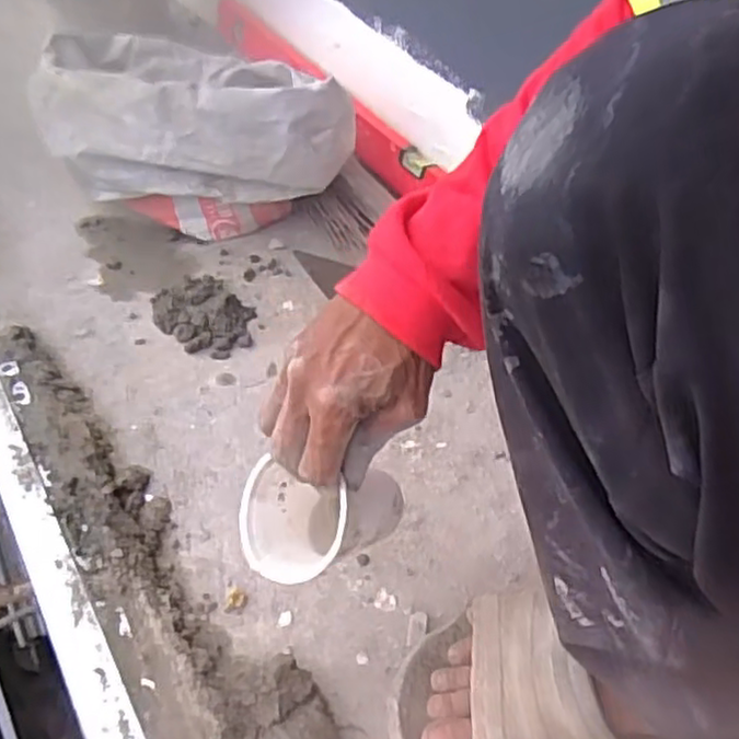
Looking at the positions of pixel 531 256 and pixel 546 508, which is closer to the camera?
pixel 531 256

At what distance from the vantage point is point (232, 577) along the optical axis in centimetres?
55.5

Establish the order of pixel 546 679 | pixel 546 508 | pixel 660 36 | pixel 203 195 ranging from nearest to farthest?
pixel 660 36 → pixel 546 508 → pixel 546 679 → pixel 203 195

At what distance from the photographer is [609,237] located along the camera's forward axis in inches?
8.83

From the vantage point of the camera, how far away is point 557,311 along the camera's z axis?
0.849ft

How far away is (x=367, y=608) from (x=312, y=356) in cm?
22.8

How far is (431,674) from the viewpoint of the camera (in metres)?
0.49

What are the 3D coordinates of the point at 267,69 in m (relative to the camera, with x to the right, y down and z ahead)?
(-0.108, -0.319, 0.816)

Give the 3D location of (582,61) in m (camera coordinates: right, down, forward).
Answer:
(0.067, -0.097, 0.243)

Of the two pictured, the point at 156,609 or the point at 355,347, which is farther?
the point at 156,609

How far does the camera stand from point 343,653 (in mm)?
518

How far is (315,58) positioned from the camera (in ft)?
3.31

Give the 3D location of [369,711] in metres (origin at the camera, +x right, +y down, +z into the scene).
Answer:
(0.000, 0.220, 0.491)

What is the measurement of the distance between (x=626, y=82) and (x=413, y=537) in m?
0.42

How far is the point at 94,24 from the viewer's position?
1.08 metres

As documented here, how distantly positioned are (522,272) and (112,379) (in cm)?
51.6

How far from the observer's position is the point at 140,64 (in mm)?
826

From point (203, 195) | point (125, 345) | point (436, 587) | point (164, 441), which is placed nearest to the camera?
point (436, 587)

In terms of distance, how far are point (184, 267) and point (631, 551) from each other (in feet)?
1.94

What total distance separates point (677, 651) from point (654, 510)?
0.374 ft

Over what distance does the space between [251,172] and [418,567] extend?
41.9 cm

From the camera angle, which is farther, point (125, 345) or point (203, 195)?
point (203, 195)

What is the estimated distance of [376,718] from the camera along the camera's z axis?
488 millimetres
